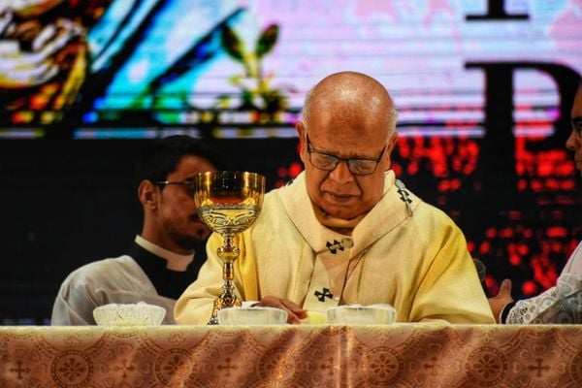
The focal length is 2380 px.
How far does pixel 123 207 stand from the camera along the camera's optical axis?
12.0 m

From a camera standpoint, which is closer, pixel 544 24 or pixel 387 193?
pixel 387 193

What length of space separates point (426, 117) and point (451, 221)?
170 inches

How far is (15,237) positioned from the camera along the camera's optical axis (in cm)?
1199

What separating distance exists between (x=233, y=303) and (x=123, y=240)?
5.87m

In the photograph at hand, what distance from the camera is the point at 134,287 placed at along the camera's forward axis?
35.3 ft

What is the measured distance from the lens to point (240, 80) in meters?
11.7

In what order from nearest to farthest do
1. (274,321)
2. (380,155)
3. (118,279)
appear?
(274,321) → (380,155) → (118,279)

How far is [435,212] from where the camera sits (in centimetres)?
738

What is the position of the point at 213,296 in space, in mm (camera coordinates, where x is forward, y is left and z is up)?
(6812, 220, -292)

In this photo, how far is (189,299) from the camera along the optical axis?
6.80 meters

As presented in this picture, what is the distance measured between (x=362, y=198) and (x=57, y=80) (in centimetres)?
502

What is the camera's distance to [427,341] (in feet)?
16.6

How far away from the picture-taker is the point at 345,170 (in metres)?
7.00

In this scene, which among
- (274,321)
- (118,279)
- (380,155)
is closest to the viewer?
(274,321)

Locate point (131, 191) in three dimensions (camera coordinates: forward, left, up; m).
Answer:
(11.94, 0.80, 0.01)

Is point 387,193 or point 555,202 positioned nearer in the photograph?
point 387,193

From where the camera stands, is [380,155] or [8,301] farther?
[8,301]

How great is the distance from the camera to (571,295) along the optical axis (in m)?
5.90

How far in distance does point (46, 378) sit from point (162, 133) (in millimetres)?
6716

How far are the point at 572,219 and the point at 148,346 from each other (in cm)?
663

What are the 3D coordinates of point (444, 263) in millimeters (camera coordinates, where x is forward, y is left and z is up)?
(7020, -453, -204)

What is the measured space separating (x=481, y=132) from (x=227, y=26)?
1349 millimetres
